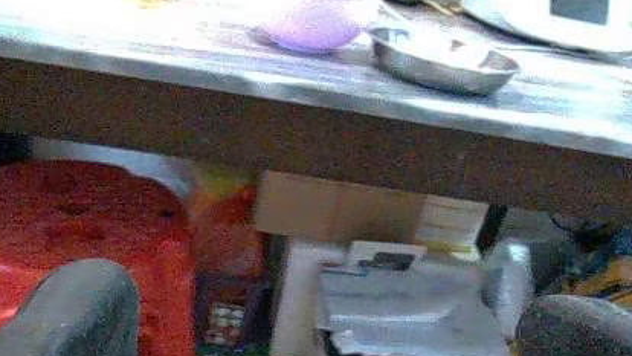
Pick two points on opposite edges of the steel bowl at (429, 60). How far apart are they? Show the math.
Actual size ~ 13.0 cm
Edges: (374, 50), (510, 76)
Size in the image = sqrt((510 - 374)**2 + (76 - 50)**2) = 138 px
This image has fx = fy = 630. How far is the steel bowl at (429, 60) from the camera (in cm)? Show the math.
Distance = focal length * actual size / size in the image = 630 * 13.0 / 138 = 59.3 cm
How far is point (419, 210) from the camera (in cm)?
115.2
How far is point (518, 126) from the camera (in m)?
0.551
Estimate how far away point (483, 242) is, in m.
1.290
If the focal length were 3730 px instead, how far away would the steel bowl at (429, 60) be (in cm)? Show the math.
Distance = focal length * actual size / size in the image = 3730 * 13.0 / 138 = 351.4 cm
